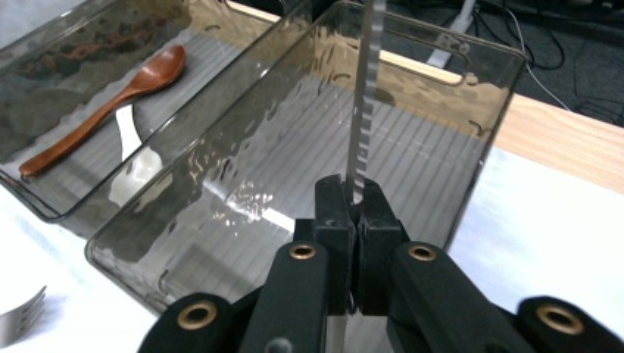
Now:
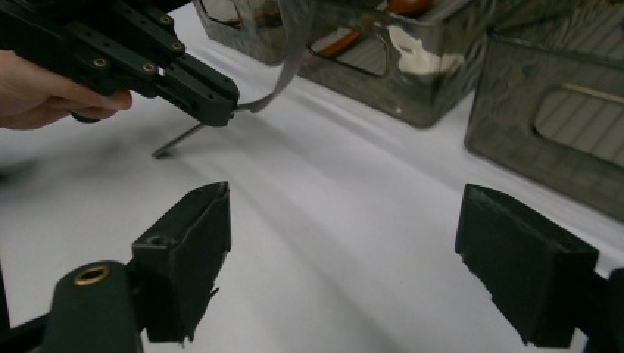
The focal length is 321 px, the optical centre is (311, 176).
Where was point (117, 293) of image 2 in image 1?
on the gripper
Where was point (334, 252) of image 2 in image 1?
out of view
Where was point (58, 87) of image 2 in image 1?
out of view
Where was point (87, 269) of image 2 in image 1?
on the gripper
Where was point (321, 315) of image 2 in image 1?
out of view
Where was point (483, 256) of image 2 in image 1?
on the gripper
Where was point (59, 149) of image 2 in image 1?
out of view
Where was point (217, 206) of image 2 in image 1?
on the gripper
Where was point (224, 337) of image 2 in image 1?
out of view
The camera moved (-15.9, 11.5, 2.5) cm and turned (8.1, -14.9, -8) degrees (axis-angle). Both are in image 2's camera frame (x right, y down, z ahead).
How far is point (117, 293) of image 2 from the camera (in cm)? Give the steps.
Match in image 1: it moves with the camera, so can't triangulate
Depth ≈ 5.4 cm
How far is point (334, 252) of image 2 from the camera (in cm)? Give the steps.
Match in image 1: out of view, so can't triangulate
Depth ≈ 17.7 cm
